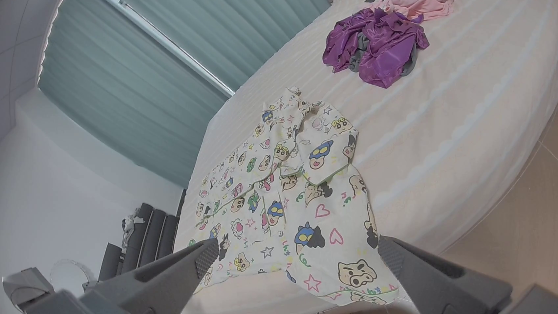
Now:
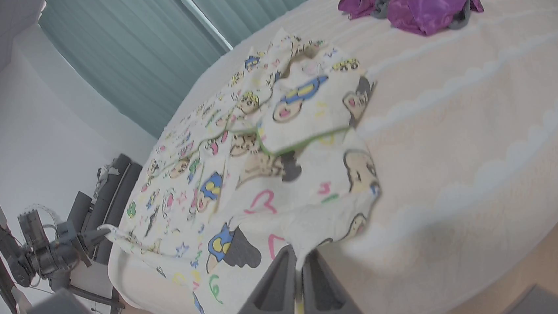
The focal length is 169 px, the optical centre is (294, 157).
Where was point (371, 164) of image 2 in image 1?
[361, 179]
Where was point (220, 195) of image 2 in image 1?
[284, 213]
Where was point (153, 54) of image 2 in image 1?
[159, 107]
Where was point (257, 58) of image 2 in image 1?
[271, 112]
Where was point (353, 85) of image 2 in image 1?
[346, 142]
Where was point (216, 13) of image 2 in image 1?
[212, 63]
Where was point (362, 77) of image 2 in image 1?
[350, 134]
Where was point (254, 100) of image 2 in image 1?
[285, 150]
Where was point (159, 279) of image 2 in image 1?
[246, 280]
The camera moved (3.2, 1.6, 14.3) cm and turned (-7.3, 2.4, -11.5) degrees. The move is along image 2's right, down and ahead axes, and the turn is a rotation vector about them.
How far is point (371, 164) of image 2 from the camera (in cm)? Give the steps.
Match in image 1: (361, 179)
Lens distortion: small
With the camera's turn undone = (361, 179) rotated by (7.3, -2.4, 11.5) degrees = (349, 169)
Parallax in x = 349 − 371 = -22 px
Pixels from centre = 349 − 294 = 55 px
Depth = (focal length × move right − pixels from centre × move ahead) / parallax = (169 × 3.2 − 55 × 14.3) / (-22) = (540.8 − 786.5) / (-22) = -245.7 / (-22) = 11.2 cm
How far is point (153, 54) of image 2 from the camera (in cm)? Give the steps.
Match in image 1: (159, 107)
Lens distortion: too large to triangulate
Estimated depth ≈ 124.4 cm
